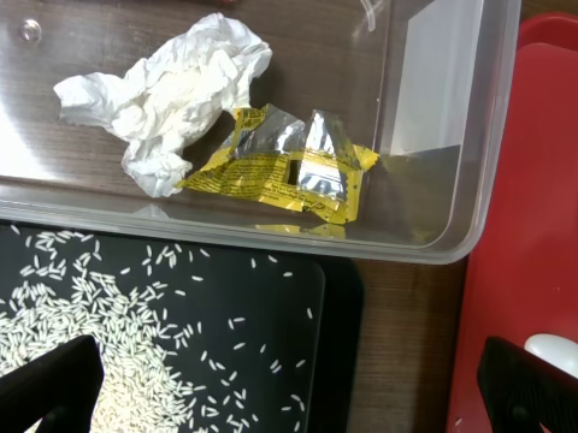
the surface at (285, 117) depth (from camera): 19.1 cm
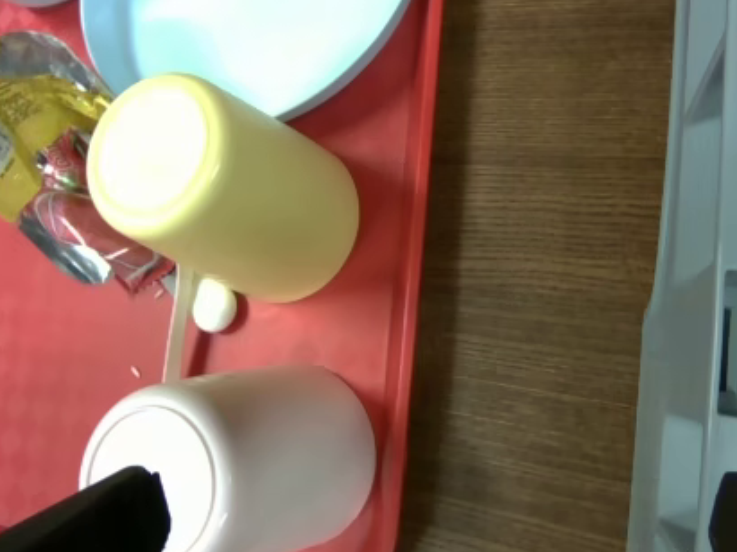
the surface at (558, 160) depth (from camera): 22.9 cm
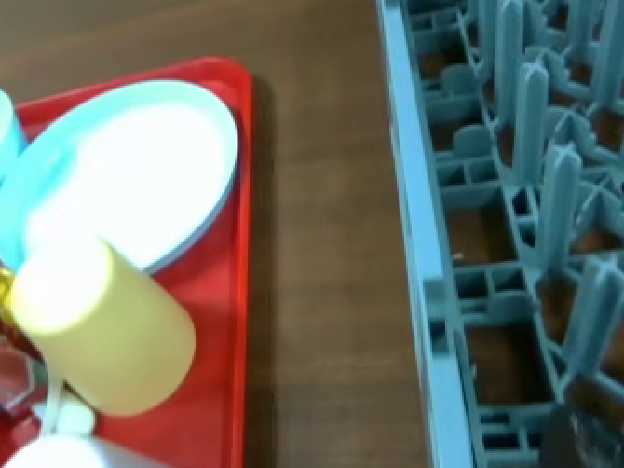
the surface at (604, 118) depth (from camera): 35.8 cm
